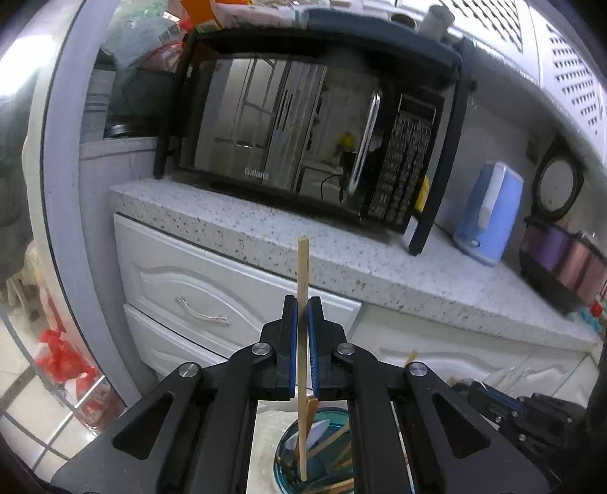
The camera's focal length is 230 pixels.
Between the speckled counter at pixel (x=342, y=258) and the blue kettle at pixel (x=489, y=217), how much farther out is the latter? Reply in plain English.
The distance from the camera to the blue kettle at pixel (x=489, y=217) minus the distance to the speckled counter at pixel (x=342, y=258) comes out to 4.1 inches.
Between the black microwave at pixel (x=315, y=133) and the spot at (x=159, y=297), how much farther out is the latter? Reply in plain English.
The distance from the camera to the spot at (x=159, y=297) minus the distance to the black microwave at pixel (x=315, y=133) comes out to 2.1 inches.
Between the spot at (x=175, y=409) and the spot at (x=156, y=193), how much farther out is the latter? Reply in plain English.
The distance from the camera to the spot at (x=156, y=193) minus the distance to the spot at (x=175, y=409) comes out to 11.6 inches.
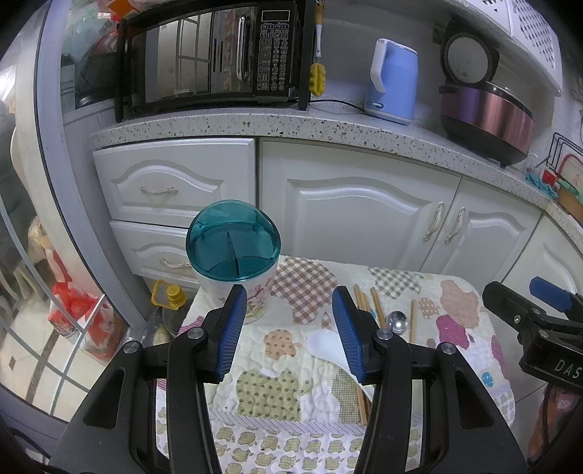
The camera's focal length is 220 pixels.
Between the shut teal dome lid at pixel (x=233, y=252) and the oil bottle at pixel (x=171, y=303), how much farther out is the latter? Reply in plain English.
The distance from the camera to the oil bottle at pixel (x=171, y=303) minus the distance to the shut teal dome lid at pixel (x=233, y=252) comes out to 8.7 inches.
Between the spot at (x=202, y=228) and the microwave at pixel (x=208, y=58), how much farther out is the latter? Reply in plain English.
The distance from the camera to the microwave at pixel (x=208, y=58) minus the distance to the spot at (x=202, y=228) comes out to 2.4 inches.
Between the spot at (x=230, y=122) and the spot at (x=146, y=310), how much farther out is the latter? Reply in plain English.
The distance from the camera to the spot at (x=146, y=310) minus the distance to the spot at (x=230, y=122) comes out to 16.4 inches.
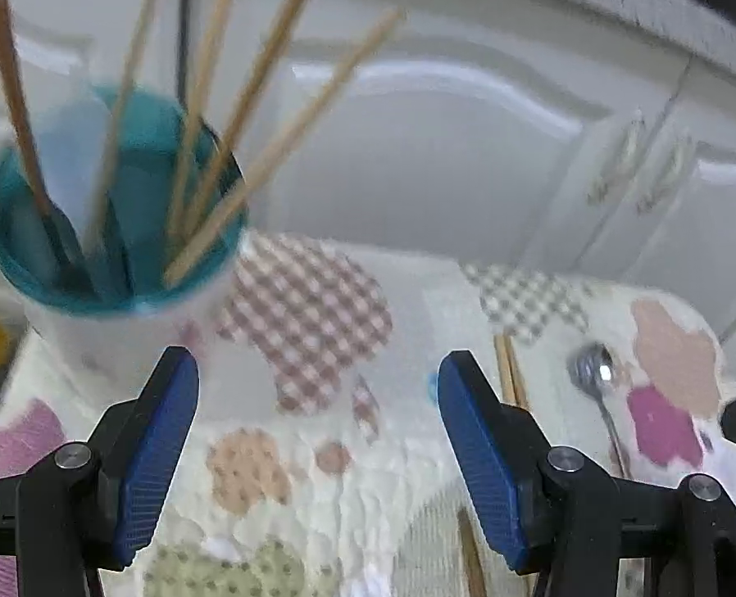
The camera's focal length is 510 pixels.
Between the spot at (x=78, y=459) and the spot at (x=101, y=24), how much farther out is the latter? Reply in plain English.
The distance from the camera to the spot at (x=101, y=24) minus the distance to the spot at (x=78, y=459) comes out to 8.4 inches.
